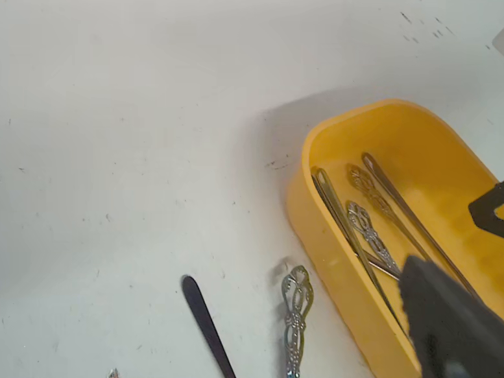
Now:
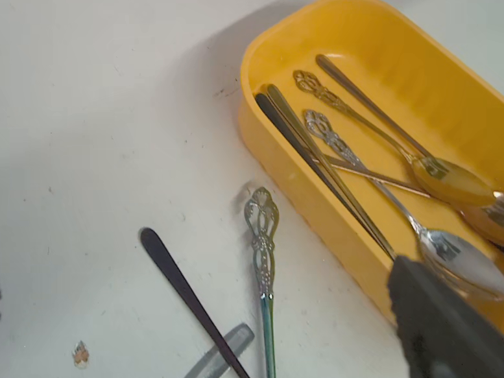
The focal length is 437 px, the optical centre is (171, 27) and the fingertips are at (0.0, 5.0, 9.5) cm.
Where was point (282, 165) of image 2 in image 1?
[326, 248]
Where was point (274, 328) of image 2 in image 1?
out of view
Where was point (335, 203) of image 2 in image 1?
[376, 297]
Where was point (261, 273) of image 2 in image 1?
[291, 350]
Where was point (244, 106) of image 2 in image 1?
[300, 183]
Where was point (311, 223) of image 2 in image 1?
[343, 313]
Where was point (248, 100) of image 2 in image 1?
[305, 179]
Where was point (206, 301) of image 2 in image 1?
[235, 362]
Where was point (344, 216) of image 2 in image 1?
[382, 312]
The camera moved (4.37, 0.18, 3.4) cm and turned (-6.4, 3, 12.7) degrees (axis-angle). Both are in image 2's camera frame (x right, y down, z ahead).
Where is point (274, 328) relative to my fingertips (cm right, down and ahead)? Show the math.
Match in image 1: out of view, so can't triangulate
Depth ≈ 27.4 cm
Right of the camera ≈ 6.3 cm
Down from the camera ≈ 17.6 cm
Offset = (right, down, depth) - fingertips = (6.3, 17.6, 27.4) - (0.0, 5.0, 9.5) = (6.3, 12.6, 17.9) cm
Between the fingers? no
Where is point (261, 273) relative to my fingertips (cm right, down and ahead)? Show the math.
Match in image 1: (291, 350)
Lens distortion: small, but non-square pixels can throw off triangulation
Depth ≈ 29.1 cm
Right of the camera ≈ 5.8 cm
Down from the camera ≈ 15.3 cm
Offset = (right, down, depth) - fingertips = (5.8, 15.3, 29.1) - (0.0, 5.0, 9.5) = (5.8, 10.3, 19.6) cm
Between the fingers? no
